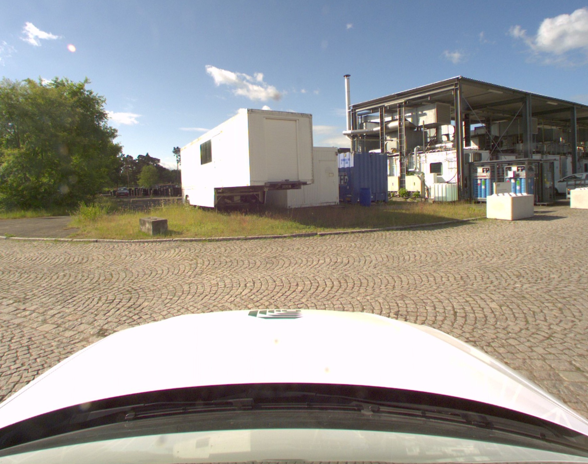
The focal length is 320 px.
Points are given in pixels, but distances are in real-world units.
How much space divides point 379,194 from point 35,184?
20.0 m

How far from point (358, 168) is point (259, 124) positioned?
26.4 feet

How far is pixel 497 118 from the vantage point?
2815 centimetres

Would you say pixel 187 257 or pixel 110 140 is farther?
pixel 110 140

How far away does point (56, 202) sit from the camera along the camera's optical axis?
19.1 meters

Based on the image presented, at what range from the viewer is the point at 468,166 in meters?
18.8

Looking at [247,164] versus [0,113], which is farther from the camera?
[0,113]

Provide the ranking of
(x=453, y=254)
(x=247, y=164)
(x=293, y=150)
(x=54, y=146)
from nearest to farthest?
1. (x=453, y=254)
2. (x=247, y=164)
3. (x=293, y=150)
4. (x=54, y=146)

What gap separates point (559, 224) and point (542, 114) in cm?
2348

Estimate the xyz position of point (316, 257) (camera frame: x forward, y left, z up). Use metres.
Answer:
(6.83, -0.44, -0.50)

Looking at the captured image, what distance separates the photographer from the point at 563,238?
8.42 m

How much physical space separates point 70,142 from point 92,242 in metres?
14.0

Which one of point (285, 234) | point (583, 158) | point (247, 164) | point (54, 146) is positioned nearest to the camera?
point (285, 234)

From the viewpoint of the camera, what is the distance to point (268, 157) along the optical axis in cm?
1044

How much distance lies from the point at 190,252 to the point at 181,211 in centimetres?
858

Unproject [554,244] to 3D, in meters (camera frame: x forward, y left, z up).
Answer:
(7.66, -5.69, -0.22)

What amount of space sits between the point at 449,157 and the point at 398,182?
349 cm

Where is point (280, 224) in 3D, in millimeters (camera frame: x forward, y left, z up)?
(10461, 482, 267)

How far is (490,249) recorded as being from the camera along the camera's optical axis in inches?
284

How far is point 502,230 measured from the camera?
959 centimetres

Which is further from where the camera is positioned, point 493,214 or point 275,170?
point 493,214

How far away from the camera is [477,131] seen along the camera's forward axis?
29.5 metres

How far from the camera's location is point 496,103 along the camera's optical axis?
23.3m
